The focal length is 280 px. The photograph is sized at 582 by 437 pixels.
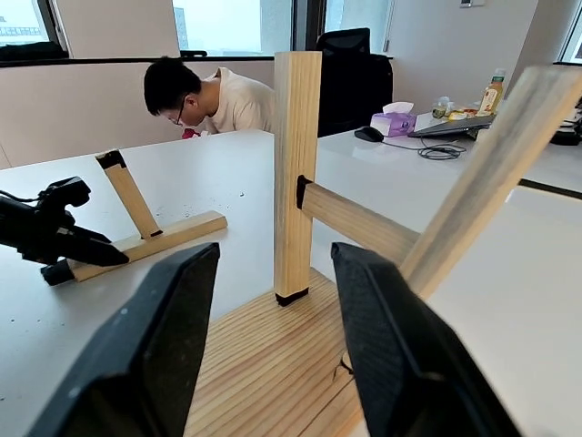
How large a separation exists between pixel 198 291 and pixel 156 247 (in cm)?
30.1

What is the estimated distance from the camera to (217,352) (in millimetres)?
209

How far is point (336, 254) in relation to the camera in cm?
9.9

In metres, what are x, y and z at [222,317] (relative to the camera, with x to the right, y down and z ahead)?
(-0.056, 0.073, 0.241)

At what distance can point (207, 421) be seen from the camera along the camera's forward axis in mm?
169

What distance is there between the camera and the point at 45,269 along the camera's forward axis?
0.304 metres

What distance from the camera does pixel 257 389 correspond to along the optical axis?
186 millimetres

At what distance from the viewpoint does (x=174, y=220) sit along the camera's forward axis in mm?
420

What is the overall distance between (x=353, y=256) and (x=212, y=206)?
403mm

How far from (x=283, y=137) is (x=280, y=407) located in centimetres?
17.7

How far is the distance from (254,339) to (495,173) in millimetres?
188

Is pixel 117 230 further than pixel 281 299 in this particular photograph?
Yes

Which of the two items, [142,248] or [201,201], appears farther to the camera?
[201,201]

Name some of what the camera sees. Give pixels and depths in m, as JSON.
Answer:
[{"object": "standing legs", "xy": [296, 177], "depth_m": 0.203}]

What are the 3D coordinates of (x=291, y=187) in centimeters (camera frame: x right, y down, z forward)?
(0.4, -3.5, 20.4)

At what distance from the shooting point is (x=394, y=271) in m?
0.071

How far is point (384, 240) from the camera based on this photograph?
160 mm

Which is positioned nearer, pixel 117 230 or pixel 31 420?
pixel 31 420
